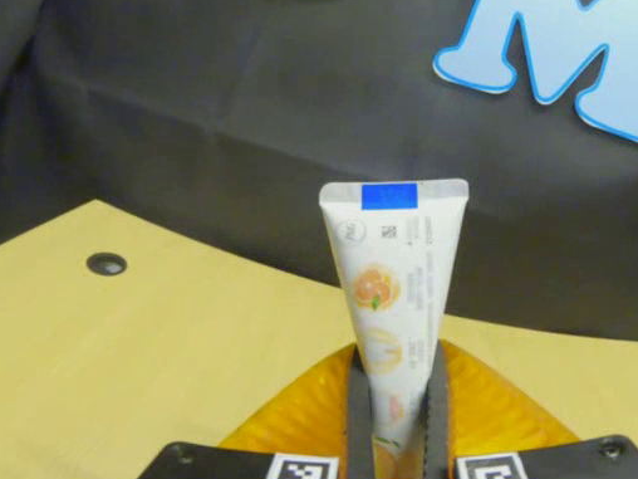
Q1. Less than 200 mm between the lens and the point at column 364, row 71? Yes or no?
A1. No

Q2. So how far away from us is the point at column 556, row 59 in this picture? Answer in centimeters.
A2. 40.9 cm

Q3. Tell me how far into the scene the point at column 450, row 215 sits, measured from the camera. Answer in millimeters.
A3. 82 mm

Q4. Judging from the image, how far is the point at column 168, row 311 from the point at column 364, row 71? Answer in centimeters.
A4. 42.6 cm

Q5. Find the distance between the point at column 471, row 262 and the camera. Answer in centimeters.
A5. 57.9 cm

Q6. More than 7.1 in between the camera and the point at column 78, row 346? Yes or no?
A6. Yes

